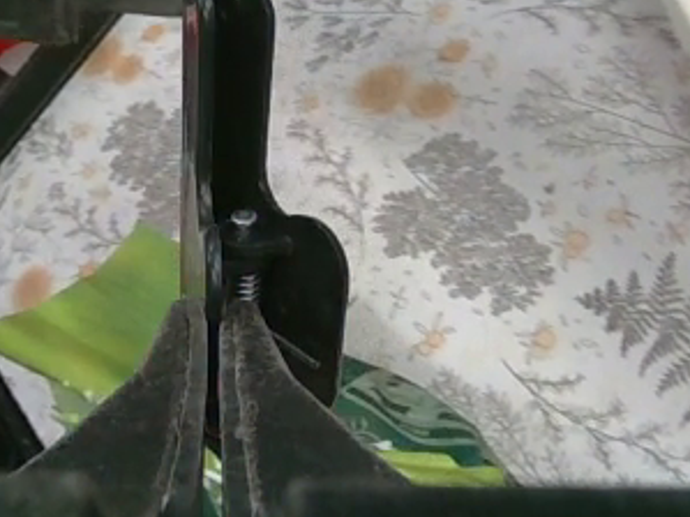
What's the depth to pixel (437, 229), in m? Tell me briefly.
Pixel (437, 229) has a depth from the camera of 0.561 m.
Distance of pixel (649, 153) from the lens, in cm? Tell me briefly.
Pixel (649, 153) appears at a camera distance of 52.8 cm.
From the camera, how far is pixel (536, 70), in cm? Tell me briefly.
Pixel (536, 70) appears at a camera distance of 58.0 cm.
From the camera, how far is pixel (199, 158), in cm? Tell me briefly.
Measured from the camera, pixel (199, 158) is 14.7 cm away.
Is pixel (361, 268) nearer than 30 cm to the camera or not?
No.
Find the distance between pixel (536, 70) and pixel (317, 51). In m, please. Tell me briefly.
Measured in 3D, the distance from pixel (536, 70) to pixel (317, 51) is 0.165 m.
